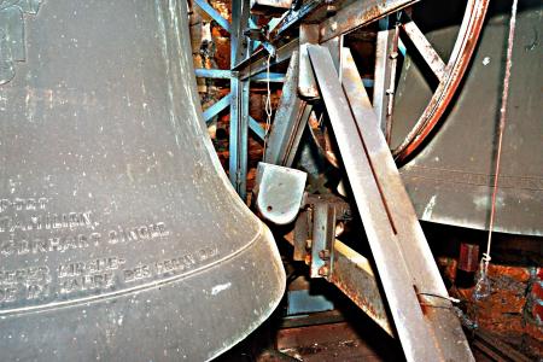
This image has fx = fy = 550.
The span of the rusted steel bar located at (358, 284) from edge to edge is 0.1 m.
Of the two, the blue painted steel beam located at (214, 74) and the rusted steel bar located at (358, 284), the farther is the blue painted steel beam.
